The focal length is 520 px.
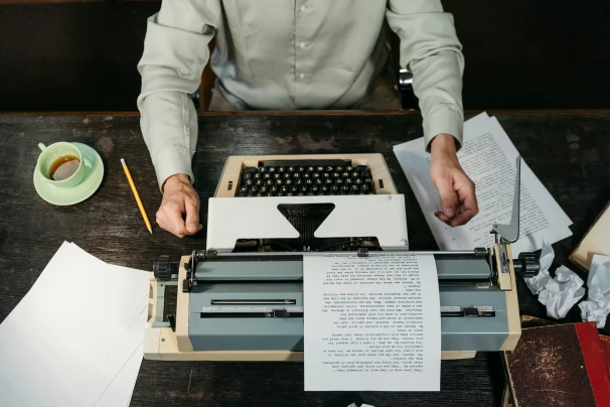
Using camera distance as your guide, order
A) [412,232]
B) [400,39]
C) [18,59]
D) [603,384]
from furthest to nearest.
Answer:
1. [18,59]
2. [400,39]
3. [412,232]
4. [603,384]

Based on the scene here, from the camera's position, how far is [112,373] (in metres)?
1.20

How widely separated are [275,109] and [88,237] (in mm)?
729

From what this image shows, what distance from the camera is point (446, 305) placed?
102cm

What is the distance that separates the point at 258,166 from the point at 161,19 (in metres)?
0.50

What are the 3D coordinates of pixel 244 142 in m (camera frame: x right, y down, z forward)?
(-0.17, -0.17, 1.49)

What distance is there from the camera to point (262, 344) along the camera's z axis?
1.03 m

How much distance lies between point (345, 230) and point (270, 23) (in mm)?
710

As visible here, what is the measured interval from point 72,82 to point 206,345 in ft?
7.24

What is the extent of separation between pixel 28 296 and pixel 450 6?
2.61m

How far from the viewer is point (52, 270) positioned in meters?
1.31

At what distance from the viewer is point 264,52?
1.58 m

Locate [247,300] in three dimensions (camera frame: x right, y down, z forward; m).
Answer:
(-0.11, 0.19, 1.02)

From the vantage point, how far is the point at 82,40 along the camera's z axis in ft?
9.32

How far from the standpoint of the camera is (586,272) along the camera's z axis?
52.9 inches

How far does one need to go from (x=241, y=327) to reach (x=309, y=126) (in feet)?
2.31

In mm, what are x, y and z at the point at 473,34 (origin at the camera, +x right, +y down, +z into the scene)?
(900, -901, 2892)

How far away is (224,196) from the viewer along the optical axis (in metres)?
1.25

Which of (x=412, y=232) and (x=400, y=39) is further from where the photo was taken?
(x=400, y=39)

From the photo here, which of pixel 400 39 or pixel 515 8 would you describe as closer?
pixel 400 39

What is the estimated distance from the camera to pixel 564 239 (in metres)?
1.38

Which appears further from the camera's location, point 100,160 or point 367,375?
point 100,160

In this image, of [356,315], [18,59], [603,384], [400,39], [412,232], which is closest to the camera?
[356,315]
